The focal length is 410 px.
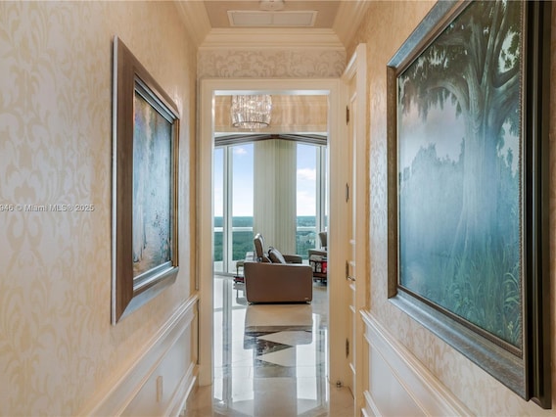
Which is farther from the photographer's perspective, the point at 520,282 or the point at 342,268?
the point at 342,268

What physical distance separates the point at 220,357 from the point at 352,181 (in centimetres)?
205

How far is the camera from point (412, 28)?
1638 mm

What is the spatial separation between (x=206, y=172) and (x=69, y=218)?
1.97 metres

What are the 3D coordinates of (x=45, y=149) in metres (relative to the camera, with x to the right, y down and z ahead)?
(-0.56, -0.14, 1.00)

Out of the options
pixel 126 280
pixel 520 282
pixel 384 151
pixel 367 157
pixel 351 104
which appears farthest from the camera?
pixel 351 104

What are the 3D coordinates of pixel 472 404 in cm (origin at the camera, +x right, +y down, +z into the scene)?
(55, 55, 115)

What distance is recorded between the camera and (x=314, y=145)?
8.63 metres

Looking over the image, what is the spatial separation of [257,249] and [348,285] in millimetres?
3361

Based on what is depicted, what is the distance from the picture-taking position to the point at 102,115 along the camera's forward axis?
4.43ft

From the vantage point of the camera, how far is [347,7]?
251 cm

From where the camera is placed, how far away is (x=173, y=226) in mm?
2340

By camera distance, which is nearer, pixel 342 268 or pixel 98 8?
pixel 98 8

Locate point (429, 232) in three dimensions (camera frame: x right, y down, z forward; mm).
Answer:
(534, 85, 1441)

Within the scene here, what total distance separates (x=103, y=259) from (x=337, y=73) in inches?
91.8

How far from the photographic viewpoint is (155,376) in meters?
2.02

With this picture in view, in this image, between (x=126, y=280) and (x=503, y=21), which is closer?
(x=503, y=21)

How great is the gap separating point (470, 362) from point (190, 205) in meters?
2.17

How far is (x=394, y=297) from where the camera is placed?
1.83m

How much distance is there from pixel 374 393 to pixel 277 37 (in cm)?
247

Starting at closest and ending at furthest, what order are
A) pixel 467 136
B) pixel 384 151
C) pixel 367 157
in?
pixel 467 136
pixel 384 151
pixel 367 157

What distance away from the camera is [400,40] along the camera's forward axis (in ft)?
5.87

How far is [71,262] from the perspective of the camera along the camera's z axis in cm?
114
